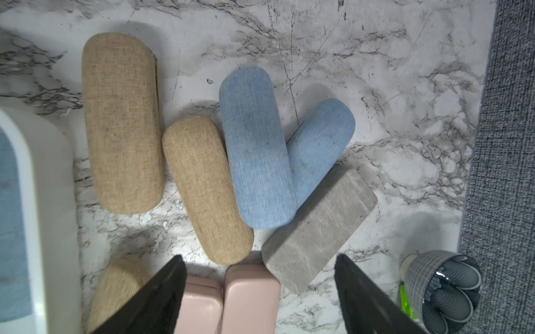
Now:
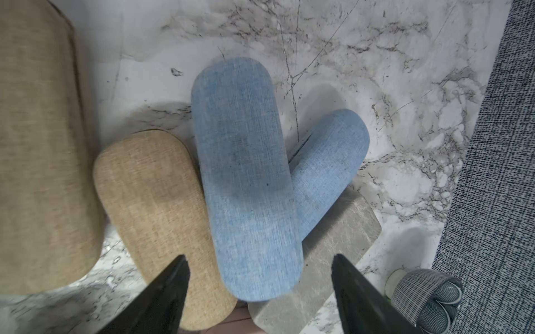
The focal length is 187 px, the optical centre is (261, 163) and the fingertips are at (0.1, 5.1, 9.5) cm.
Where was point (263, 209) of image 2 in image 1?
[265, 160]
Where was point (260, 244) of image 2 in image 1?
[263, 183]
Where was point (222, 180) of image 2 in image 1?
[238, 142]
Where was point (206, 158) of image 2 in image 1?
[228, 130]
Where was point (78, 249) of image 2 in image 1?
[153, 186]
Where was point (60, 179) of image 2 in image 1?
[147, 139]
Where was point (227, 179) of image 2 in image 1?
[241, 141]
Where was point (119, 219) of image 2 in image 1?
[175, 169]
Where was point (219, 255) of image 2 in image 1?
[236, 194]
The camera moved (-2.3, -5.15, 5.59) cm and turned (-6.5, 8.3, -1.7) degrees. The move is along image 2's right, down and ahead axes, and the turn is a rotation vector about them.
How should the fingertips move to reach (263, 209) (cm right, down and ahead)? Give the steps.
In image 1: (265, 160)
Lens distortion: small
With the camera's turn undone = (265, 160) rotated by (6.5, -8.3, 1.7) degrees = (238, 138)
Shift in y = 138 - 209 = -71 px
Pixels from centre = 138 - 163 = -25 px
Depth = (focal length · move down - pixels from centre · move ahead) / shift = (187 · (-5.15) - (-25) · 5.59) / (-71) = (-963.05 - (-139.75)) / (-71) = -823.3 / (-71) = 11.6 cm
Right of the camera ≈ 0.1 cm
Down from the camera ≈ 2.7 cm
Offset = (right, down, depth) - fingertips = (0.1, 2.7, 11.6) - (0.1, 5.1, 9.5) = (0.0, -2.4, 2.1) cm
Between the fingers? no
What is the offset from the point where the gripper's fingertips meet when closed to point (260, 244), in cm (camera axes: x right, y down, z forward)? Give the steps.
In image 1: (263, 183)
Lens distortion: small
With the camera's turn undone = (263, 183) rotated by (6.5, -8.3, 1.7) degrees = (236, 161)
Shift in y = 161 - 244 = -83 px
Pixels from centre = 161 - 163 = -2 px
Depth = (focal length · move down - pixels from centre · move ahead) / shift = (187 · (-5.15) - (-2) · 5.59) / (-83) = (-963.05 - (-11.18)) / (-83) = -951.87 / (-83) = 11.5 cm
Right of the camera ≈ -0.1 cm
Down from the camera ≈ 4.6 cm
Offset = (right, down, depth) - fingertips = (-0.1, 4.6, 11.5) - (0.1, 5.1, 9.5) = (-0.2, -0.5, 2.0) cm
Between the fingers? no
